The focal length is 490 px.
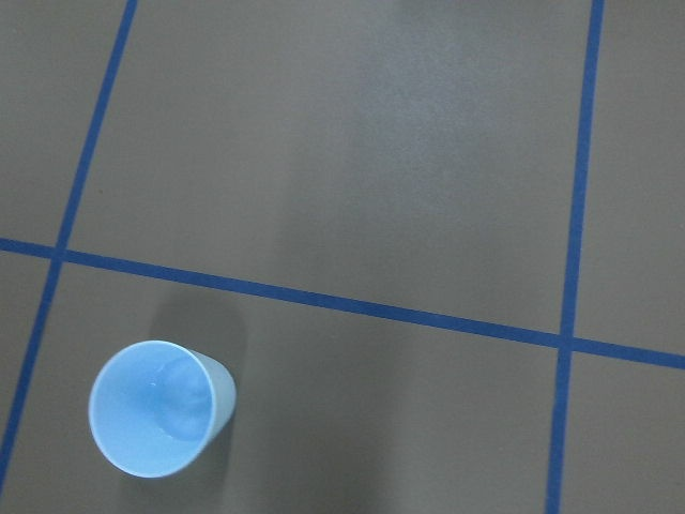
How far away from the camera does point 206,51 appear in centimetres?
43.0

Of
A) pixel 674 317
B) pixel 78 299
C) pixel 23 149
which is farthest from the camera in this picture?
pixel 23 149

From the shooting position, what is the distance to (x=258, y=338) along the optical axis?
381mm

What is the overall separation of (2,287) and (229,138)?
220 millimetres

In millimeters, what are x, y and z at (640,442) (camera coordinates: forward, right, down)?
(353, 214, 135)

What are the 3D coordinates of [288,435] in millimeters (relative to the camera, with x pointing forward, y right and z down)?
(367, -40, 134)

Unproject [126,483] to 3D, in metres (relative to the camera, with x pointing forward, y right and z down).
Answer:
(0.366, -0.161, 0.170)

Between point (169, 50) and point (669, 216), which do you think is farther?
point (169, 50)

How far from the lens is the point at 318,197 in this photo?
1.311 feet

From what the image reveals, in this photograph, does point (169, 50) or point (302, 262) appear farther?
point (169, 50)

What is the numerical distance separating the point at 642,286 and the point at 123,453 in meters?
0.38

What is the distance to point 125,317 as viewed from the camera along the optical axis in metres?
0.39

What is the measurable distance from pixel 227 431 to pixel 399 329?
0.15 metres

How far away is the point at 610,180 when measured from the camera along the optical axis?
1.280ft

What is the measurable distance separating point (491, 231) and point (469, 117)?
98 millimetres

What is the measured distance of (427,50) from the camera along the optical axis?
419 millimetres

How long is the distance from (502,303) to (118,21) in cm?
41.1

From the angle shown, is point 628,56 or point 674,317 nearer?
point 674,317

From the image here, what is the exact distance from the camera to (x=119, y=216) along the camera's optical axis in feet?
1.33

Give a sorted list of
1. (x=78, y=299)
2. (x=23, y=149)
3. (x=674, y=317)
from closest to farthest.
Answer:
(x=674, y=317) → (x=78, y=299) → (x=23, y=149)

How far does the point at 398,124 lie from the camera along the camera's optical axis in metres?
0.41

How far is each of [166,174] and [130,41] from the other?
0.432ft

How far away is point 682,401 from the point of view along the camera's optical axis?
35.7 cm
